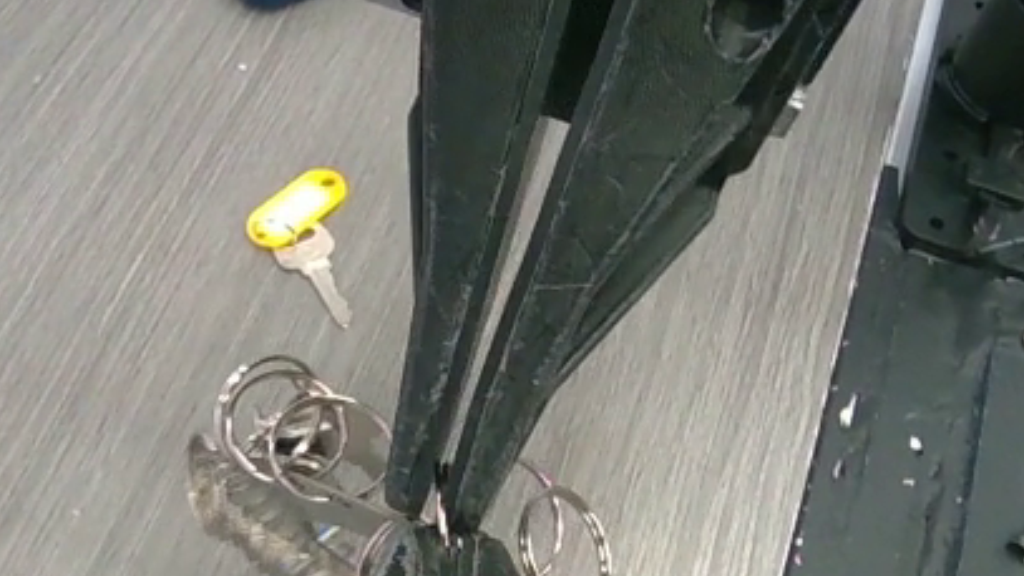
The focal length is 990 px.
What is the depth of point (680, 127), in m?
0.119
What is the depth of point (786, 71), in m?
0.151
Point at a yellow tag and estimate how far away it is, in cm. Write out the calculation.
Position in the image: (310, 197)
Edge pixels: (252, 242), (341, 177)
Apparent size = sqrt((341 - 252)^2 + (242 - 177)^2) = 110 px
True size: about 4.8 cm
Depth = focal length * true size / apparent size = 990 * 4.8 / 110 = 43.2 cm
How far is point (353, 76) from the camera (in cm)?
45.0
